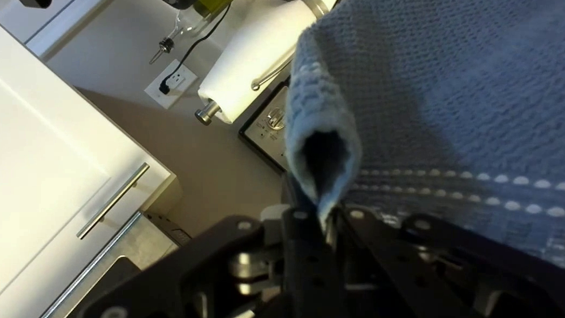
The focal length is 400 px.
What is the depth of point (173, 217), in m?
0.97
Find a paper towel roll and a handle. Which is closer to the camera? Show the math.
Paper towel roll: pixel (260, 47), depth ≈ 81.1 cm
Handle: pixel (142, 169), depth ≈ 62.6 cm
Comparison: 62.6 < 81.1
Closer to the camera: handle
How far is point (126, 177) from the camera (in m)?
0.66
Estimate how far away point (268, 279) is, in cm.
12.5
